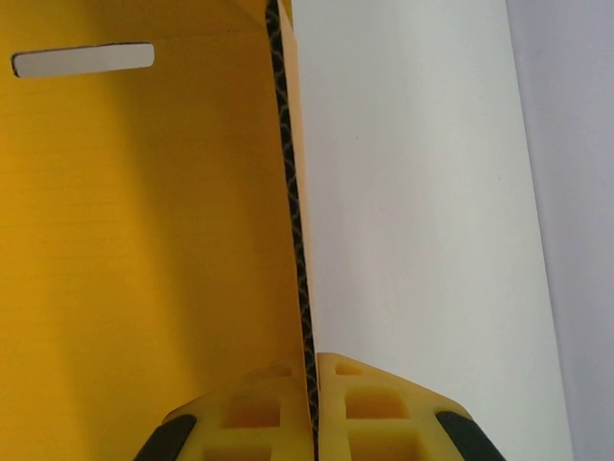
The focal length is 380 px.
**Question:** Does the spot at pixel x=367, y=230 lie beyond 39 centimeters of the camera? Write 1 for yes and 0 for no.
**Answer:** 0

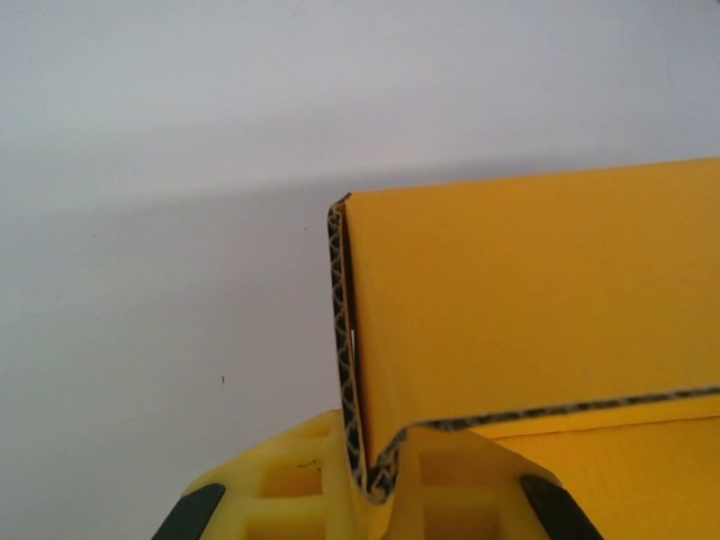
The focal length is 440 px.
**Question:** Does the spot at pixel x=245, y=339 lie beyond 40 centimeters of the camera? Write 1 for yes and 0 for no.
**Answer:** 0

